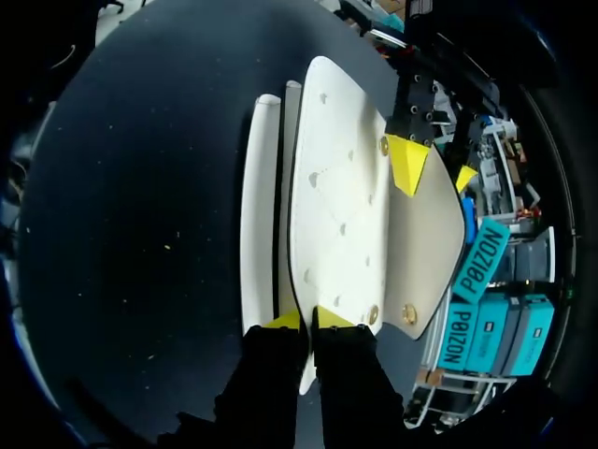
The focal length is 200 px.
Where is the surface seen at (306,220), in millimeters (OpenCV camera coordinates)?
(-1, -6, 99)

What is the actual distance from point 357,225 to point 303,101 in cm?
8.7

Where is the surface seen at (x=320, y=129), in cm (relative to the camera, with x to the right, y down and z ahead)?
(0.6, -5.6, 9.8)

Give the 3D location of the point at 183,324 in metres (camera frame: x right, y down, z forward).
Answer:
(-0.081, 0.059, 0.098)

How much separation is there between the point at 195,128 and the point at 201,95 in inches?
1.29

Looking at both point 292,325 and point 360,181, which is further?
point 360,181

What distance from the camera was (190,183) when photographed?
10.9 centimetres

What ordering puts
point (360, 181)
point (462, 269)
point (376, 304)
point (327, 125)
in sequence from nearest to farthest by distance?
1. point (327, 125)
2. point (360, 181)
3. point (376, 304)
4. point (462, 269)

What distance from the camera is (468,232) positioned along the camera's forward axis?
63.5 cm

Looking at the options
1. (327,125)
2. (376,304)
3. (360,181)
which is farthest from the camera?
(376,304)

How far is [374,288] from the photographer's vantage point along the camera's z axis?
16.2 cm

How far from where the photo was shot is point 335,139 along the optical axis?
10.8cm

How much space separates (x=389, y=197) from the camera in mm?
169

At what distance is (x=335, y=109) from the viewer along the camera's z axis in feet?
0.344

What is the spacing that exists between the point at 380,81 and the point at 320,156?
43.1 centimetres

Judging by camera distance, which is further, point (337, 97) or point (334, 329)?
point (337, 97)

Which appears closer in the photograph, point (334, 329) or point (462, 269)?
point (334, 329)

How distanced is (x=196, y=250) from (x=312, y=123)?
0.334 ft

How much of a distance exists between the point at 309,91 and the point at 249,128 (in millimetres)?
71

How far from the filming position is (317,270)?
0.356 ft

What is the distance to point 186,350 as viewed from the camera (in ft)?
0.314

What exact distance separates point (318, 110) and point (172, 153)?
0.097 m

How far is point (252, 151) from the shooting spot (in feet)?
0.452
